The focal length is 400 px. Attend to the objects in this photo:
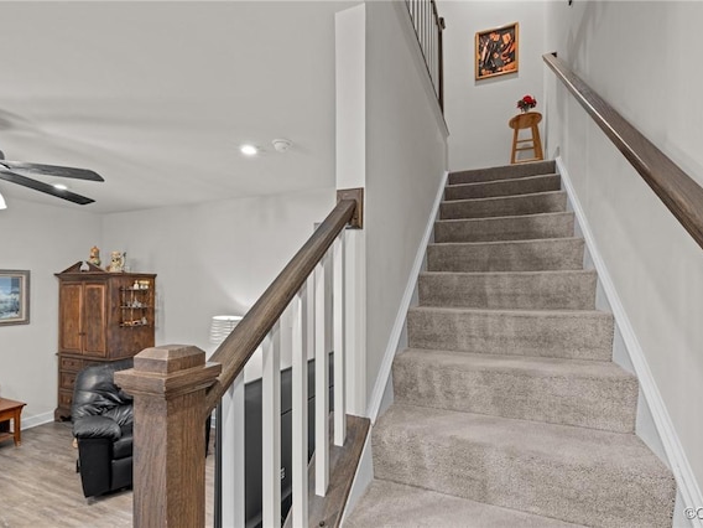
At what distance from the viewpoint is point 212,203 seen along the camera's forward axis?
5.08 meters

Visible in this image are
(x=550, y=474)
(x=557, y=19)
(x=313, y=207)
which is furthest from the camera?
(x=313, y=207)

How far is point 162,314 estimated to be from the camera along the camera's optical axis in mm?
5447

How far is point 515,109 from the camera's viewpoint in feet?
14.2

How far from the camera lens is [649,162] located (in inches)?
38.2

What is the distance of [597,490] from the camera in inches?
44.6

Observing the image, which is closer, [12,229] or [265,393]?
[265,393]

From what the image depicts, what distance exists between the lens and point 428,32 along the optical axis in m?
2.95

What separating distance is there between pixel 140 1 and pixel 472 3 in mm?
4208

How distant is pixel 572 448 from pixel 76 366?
240 inches

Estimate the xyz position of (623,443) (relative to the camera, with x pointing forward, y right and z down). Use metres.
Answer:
(1.26, 0.87, 0.57)

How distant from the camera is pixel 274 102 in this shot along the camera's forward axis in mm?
2296

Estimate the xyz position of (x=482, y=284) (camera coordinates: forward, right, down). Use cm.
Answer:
(206, 68, 11)

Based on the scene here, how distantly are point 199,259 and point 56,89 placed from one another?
10.3 ft

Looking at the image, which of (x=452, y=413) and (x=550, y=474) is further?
(x=452, y=413)

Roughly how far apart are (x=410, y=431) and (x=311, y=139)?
214 cm

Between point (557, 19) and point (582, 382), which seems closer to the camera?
point (582, 382)

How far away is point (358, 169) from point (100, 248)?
6074 millimetres

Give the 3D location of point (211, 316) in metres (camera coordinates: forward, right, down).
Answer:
(5.01, -1.73, 0.65)

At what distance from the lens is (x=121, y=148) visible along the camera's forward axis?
3.09m

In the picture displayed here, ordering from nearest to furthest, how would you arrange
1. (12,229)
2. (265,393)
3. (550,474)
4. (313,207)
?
(265,393)
(550,474)
(313,207)
(12,229)

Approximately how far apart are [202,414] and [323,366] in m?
0.52

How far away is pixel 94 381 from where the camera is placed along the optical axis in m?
4.28
